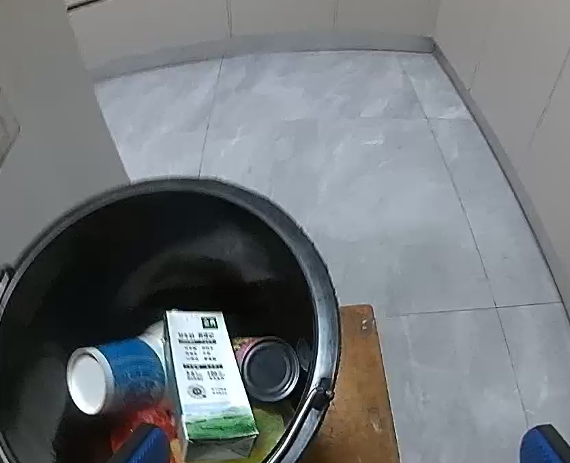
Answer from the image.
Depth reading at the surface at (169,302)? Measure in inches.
roughly 15in
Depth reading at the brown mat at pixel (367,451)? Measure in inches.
roughly 15in
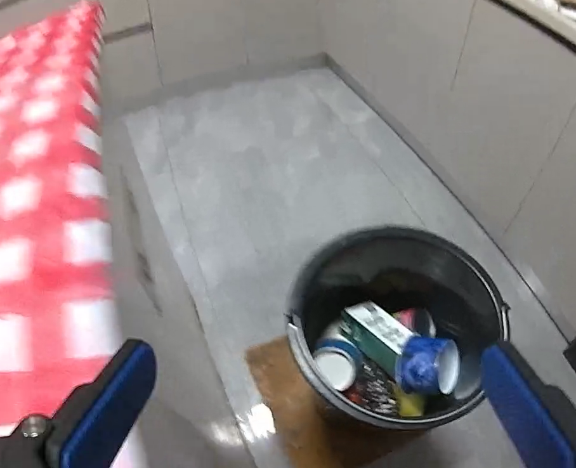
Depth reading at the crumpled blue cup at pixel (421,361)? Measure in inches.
roughly 17in
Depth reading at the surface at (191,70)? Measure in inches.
roughly 68in
